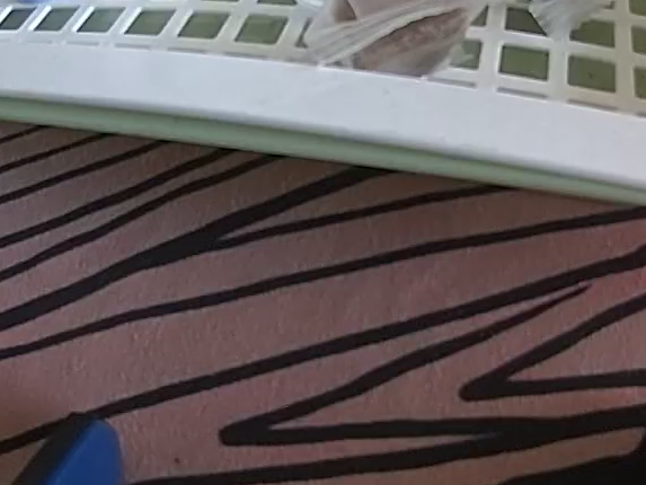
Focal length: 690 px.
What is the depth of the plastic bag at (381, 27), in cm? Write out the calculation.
Real size ~ 3.2 cm
Opposite edges: (305, 42), (483, 9)
Size in the image = sqrt((483 - 305)**2 + (42 - 9)**2) = 181 px
Distance from the camera = focal length * real size / size in the image = 690 * 3.2 / 181 = 12.2 cm
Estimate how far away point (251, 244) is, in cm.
13.6
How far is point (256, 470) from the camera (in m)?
0.108
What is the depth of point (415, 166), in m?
0.109
